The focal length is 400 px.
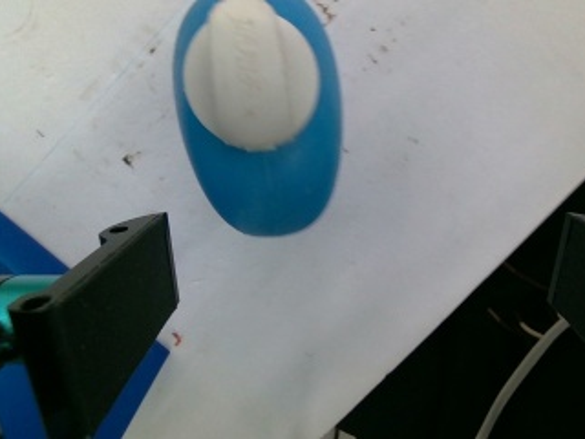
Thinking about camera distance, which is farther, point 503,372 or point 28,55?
point 503,372

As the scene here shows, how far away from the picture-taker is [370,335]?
1.024 ft

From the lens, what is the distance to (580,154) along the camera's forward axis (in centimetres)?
29.2

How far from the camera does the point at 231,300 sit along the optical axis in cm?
30.4

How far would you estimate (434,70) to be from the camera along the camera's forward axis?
280 mm

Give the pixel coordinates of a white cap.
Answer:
(251, 74)

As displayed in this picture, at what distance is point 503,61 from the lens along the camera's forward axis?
0.917 feet

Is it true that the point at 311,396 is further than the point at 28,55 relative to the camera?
Yes

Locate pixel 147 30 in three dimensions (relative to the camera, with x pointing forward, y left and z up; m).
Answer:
(0.273, 0.096, 0.126)

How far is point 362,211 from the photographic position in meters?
0.30

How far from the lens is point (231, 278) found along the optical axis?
0.30 m

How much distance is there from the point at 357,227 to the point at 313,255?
0.128ft

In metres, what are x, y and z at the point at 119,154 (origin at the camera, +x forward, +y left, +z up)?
(0.286, 0.119, 0.045)

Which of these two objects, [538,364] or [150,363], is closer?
[150,363]

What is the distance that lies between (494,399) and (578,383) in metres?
0.09

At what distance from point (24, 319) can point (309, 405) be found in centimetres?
29.8

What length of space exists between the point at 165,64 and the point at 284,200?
0.20 m

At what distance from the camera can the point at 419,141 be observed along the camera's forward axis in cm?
28.8
